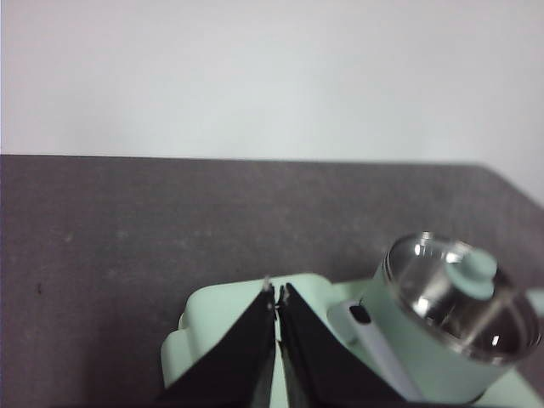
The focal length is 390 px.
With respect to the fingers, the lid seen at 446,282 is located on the right.
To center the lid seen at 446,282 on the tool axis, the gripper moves 18 cm right and 15 cm down.
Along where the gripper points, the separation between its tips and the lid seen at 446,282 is 25 cm.
